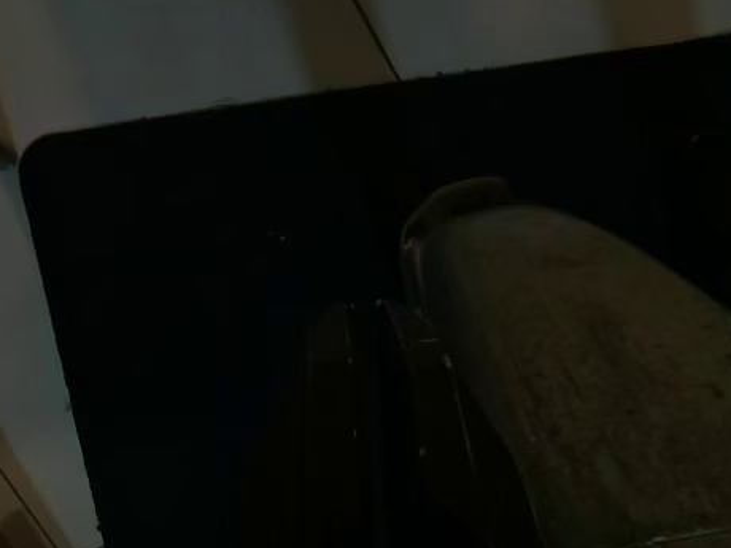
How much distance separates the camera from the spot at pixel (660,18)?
about 536 mm
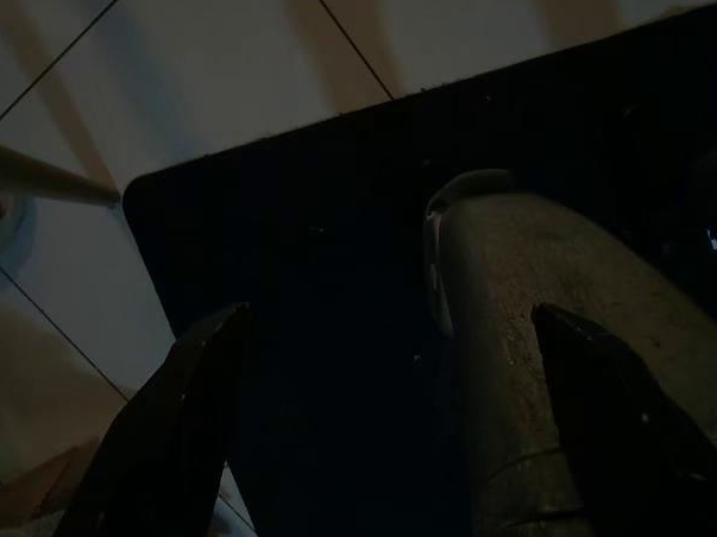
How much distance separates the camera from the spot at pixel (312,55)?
about 528 mm
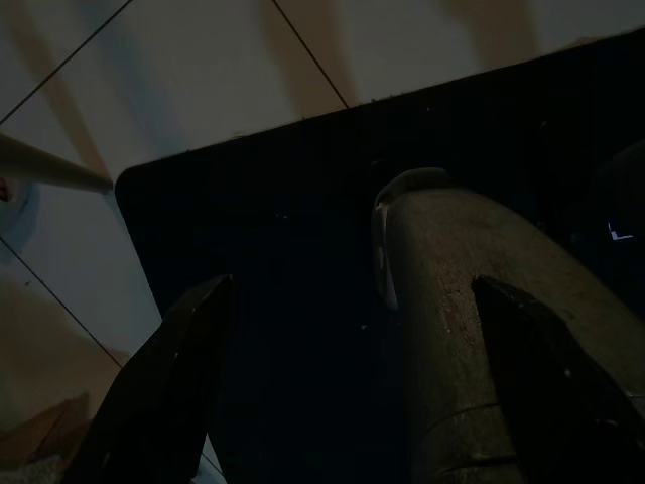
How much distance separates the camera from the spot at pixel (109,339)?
about 624 mm
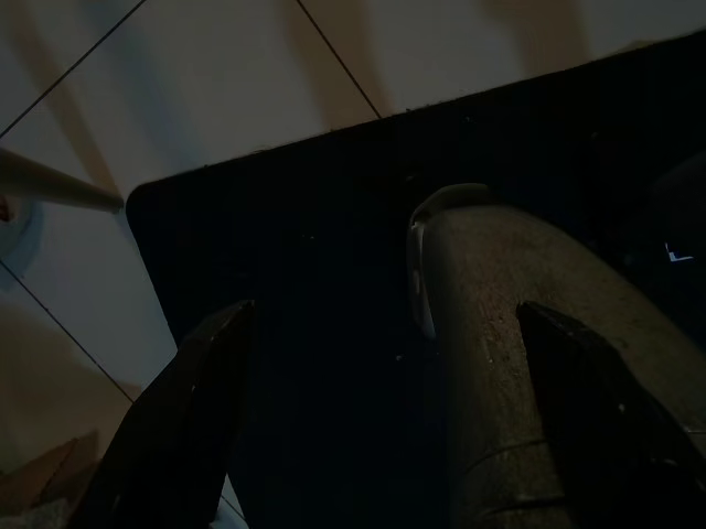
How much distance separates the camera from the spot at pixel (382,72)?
about 526 mm
